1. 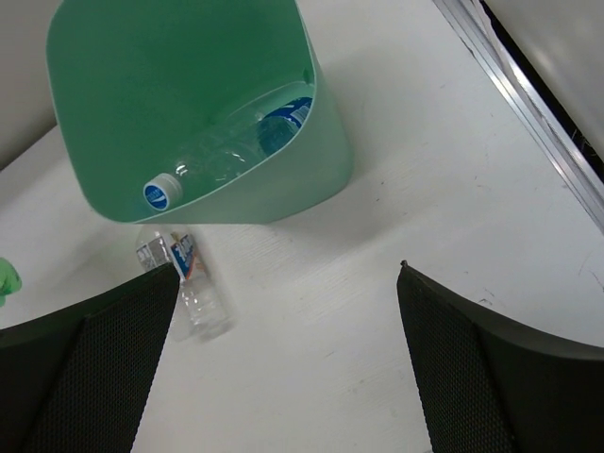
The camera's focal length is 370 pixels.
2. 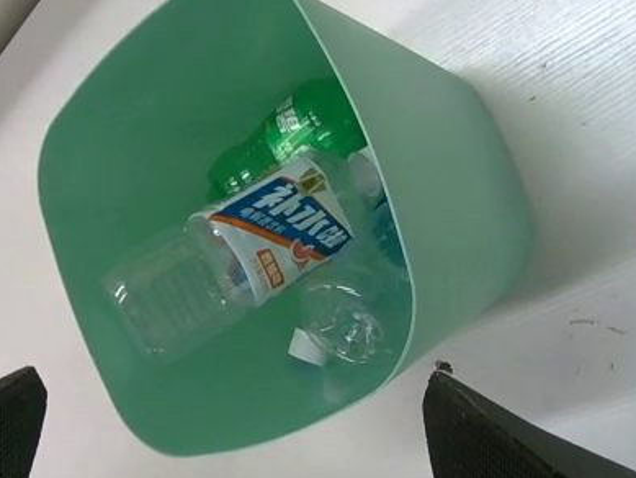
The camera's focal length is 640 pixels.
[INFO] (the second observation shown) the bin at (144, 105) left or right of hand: left
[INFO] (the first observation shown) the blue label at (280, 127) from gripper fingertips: 262 millimetres
